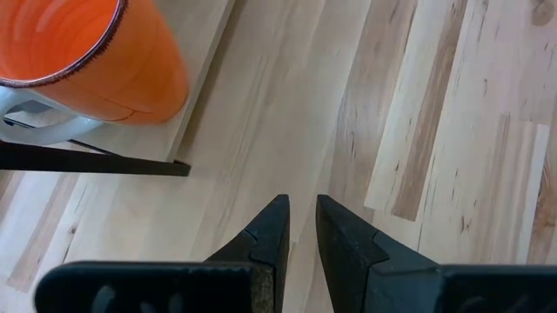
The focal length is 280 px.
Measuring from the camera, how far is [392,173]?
244 millimetres

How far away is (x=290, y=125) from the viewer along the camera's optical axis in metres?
0.261

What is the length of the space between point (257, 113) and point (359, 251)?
21.5 cm

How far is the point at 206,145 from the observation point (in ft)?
0.868

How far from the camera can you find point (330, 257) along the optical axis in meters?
0.087

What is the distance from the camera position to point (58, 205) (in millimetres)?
267

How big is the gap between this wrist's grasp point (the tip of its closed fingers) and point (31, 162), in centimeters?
11.5

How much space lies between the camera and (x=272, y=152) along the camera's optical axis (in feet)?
0.844

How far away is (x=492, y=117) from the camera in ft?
0.801

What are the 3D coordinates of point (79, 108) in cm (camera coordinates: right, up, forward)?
(-10.9, 2.8, 15.2)

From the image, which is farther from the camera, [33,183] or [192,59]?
[33,183]

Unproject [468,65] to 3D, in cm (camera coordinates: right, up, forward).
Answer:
(17.2, 8.6, 25.5)

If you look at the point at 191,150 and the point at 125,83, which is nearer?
the point at 125,83

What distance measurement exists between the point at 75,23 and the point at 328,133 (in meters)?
0.204

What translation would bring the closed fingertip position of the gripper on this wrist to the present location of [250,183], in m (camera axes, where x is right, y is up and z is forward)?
(-0.037, -0.002, 0.144)

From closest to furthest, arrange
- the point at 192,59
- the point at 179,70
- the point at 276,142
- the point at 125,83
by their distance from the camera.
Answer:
the point at 125,83, the point at 179,70, the point at 192,59, the point at 276,142

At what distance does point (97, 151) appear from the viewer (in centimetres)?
23.1

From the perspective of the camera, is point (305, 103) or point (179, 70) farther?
point (305, 103)

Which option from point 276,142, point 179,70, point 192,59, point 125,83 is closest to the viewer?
point 125,83

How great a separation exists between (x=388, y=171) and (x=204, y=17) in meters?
0.206

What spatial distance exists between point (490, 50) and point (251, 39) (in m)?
0.223

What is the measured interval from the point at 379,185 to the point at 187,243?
175 millimetres

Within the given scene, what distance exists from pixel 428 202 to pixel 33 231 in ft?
1.186

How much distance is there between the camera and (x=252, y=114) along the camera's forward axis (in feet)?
0.873

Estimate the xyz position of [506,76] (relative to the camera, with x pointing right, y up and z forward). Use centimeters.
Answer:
(20.2, 7.4, 25.0)

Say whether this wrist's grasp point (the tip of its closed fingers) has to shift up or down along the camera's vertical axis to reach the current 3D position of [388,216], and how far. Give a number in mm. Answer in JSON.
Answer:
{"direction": "down", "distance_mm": 29}

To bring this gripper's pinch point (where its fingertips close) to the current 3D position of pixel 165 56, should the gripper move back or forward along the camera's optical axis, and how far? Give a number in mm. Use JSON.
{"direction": "forward", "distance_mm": 70}
